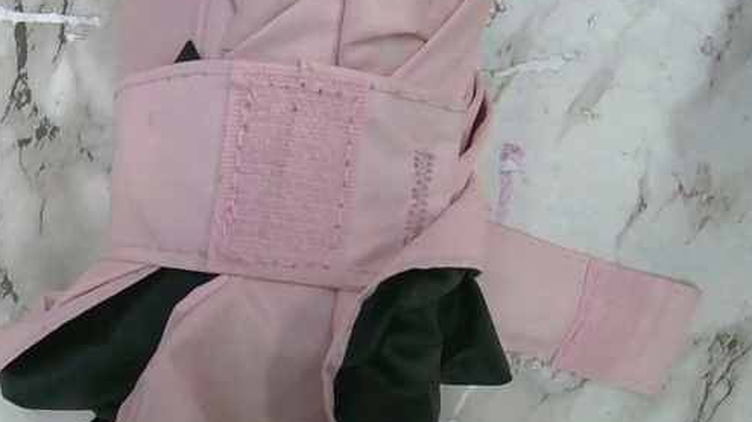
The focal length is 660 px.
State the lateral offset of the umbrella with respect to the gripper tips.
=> 0.4 cm right
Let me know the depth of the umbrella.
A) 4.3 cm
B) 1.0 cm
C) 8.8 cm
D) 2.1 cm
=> C
